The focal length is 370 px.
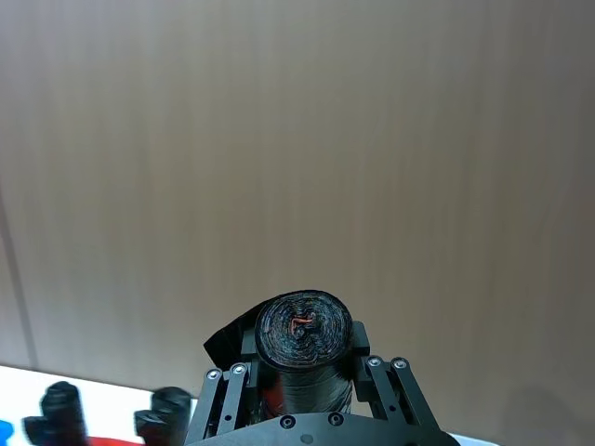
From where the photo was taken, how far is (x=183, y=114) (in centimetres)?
47.5

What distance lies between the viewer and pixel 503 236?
0.430 meters

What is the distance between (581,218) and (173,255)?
0.519 meters

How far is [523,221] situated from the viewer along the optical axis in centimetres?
42.1

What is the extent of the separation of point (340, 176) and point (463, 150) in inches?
5.61

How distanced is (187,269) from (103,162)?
0.195 m

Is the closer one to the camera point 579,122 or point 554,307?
point 579,122

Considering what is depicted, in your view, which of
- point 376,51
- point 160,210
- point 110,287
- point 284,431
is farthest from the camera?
point 110,287

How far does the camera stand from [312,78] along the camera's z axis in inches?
16.86

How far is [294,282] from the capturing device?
0.504m

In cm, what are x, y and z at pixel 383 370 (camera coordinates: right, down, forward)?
(3.3, 5.5, 13.6)

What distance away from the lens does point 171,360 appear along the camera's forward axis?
58.6 centimetres

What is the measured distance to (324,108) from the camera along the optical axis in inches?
17.10

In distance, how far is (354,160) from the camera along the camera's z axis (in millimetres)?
443

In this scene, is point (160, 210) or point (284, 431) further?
point (160, 210)

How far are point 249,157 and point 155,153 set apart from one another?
0.444 feet

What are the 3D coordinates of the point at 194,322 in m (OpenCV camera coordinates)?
(-0.154, 0.152, 0.557)

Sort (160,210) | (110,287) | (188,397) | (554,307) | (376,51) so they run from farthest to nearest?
(110,287) > (160,210) > (554,307) > (376,51) > (188,397)

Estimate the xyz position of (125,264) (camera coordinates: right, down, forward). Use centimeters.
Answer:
(-26.1, 6.3, 55.8)

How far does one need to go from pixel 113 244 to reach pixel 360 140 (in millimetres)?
394

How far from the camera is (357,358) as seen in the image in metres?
0.142

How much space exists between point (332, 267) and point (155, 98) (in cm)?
32.2

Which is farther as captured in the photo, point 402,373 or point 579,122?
point 579,122
